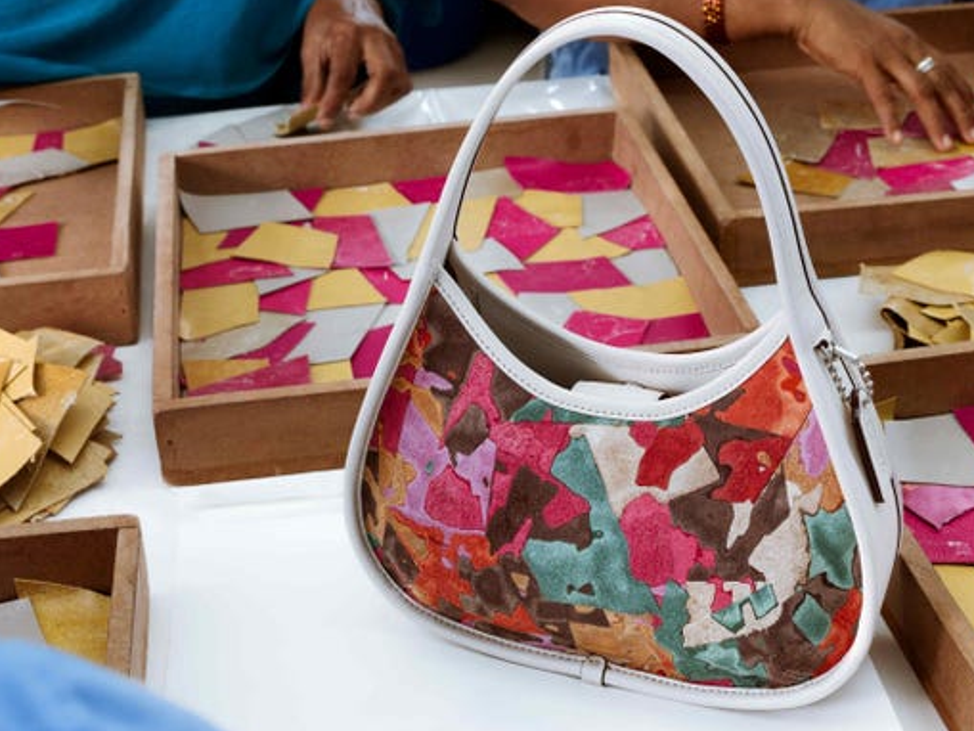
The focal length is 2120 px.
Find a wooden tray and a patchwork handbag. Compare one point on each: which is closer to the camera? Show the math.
Wooden tray: at (944, 215), depth ≈ 137.3 cm
Patchwork handbag: at (626, 462), depth ≈ 100.8 cm
Comparison: 100.8 < 137.3
Closer: patchwork handbag
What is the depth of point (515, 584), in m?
1.042
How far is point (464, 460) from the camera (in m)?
1.039
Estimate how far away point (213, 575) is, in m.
1.132
